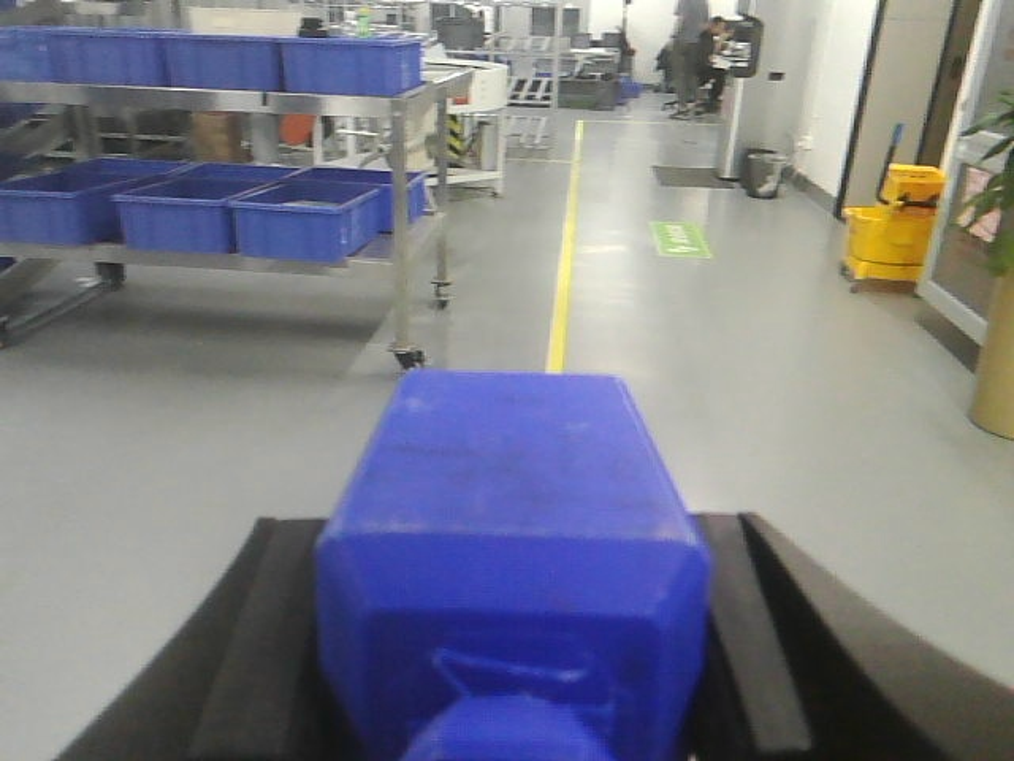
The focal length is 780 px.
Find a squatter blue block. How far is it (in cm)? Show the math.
Position in the image: (512, 547)
Endpoints: (317, 565), (709, 565)
Size in the image = 709 - 317 = 392 px
Actual size ≈ 4.0 cm
Depth = focal length · actual size / size in the image = 780 · 4.0 / 392 = 8.0 cm
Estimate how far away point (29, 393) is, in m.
2.430
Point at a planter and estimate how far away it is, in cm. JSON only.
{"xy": [994, 389], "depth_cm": 231.7}
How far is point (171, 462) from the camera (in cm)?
206.8
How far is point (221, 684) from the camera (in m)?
0.077
